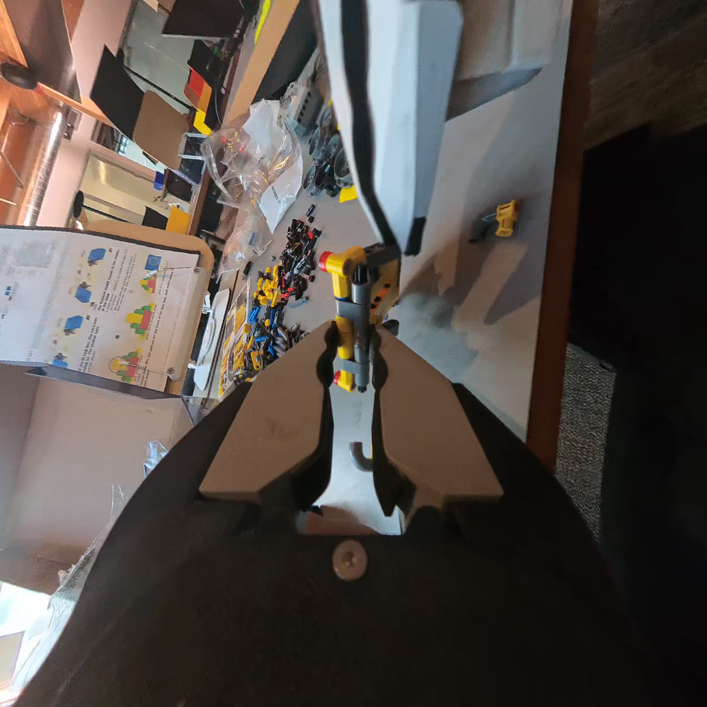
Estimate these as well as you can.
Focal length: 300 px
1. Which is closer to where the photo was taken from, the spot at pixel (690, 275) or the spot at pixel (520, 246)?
the spot at pixel (520, 246)
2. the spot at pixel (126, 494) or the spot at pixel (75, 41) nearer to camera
the spot at pixel (126, 494)
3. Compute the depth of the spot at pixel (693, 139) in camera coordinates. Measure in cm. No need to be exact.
18 centimetres
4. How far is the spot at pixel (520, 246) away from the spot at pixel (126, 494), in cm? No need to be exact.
40 centimetres
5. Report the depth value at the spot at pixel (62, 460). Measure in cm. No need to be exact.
47 centimetres
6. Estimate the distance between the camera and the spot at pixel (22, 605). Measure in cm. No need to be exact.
353 centimetres
